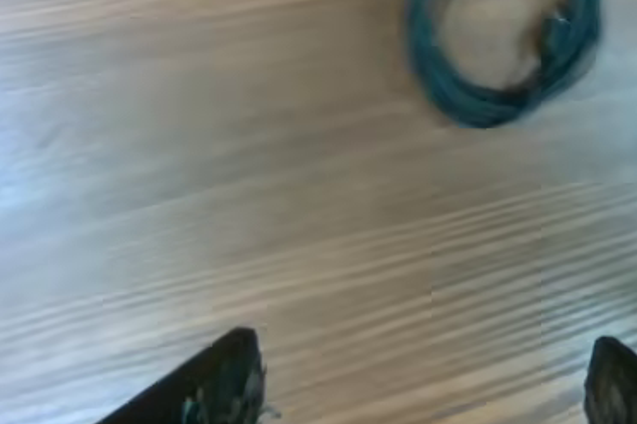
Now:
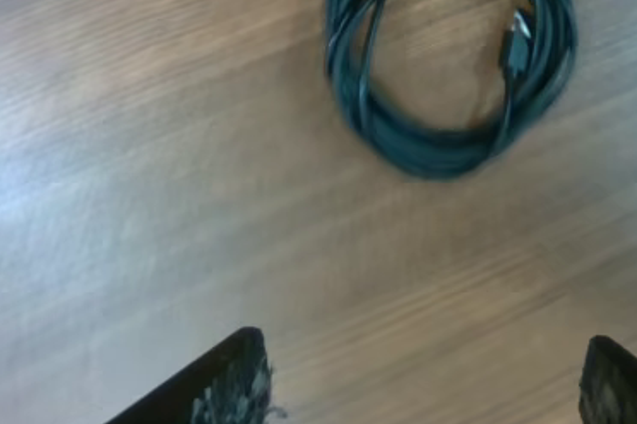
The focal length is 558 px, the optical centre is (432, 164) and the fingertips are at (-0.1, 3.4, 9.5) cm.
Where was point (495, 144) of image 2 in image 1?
[524, 108]
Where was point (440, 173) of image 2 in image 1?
[472, 123]
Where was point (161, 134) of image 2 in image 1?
[251, 41]
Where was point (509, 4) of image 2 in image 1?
out of view
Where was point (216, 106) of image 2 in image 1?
[303, 27]
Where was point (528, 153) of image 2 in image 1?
[543, 122]
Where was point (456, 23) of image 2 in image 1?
[504, 3]
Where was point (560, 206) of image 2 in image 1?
[564, 170]
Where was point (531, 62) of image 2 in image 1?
[564, 47]
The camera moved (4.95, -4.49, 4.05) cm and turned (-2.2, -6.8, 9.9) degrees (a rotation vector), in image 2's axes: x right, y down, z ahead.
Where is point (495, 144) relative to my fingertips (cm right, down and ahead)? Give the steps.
Same point in image 1: (524, 108)
Lens distortion: small
Without the rotation = (524, 108) rotated by (2.2, 6.8, -9.9) degrees = (581, 63)
Disparity in x = 581 - 495 = 86 px
Pixels from centre = 581 - 432 = 149 px
Depth = (focal length * move right - pixels from centre * move ahead) / disparity = (558 * 4.95 - 149 * 4.05) / 86 = (2762.1 - 603.45) / 86 = 2158.65 / 86 = 25.1 cm
Right of the camera = (x - centre x) * depth / focal length = (495 - 432) * 25.1 / 558 = 2.8 cm
Down from the camera = (y - centre y) * depth / focal length = (144 - 164) * 25.1 / 558 = -0.9 cm
From the fingertips = (right, down, depth) - fingertips = (2.8, -0.9, 25.1) - (-0.1, 3.4, 9.5) = (2.9, -4.3, 15.6) cm
Between the fingers? no
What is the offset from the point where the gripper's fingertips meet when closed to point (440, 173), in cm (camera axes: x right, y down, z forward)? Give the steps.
Same point in image 1: (472, 123)
Lens distortion: small
Without the rotation = (472, 123) rotated by (2.2, 6.8, -9.9) degrees = (530, 89)
Disparity in x = 530 - 440 = 90 px
Pixels from centre = 530 - 432 = 98 px
Depth = (focal length * move right - pixels from centre * move ahead) / disparity = (558 * 4.95 - 98 * 4.05) / 90 = (2762.1 - 396.9) / 90 = 2365.2 / 90 = 26.3 cm
Right of the camera = (x - centre x) * depth / focal length = (440 - 432) * 26.3 / 558 = 0.4 cm
Down from the camera = (y - centre y) * depth / focal length = (173 - 164) * 26.3 / 558 = 0.4 cm
From the fingertips = (right, down, depth) - fingertips = (0.4, 0.4, 26.3) - (-0.1, 3.4, 9.5) = (0.5, -3.0, 16.8) cm
Between the fingers? no
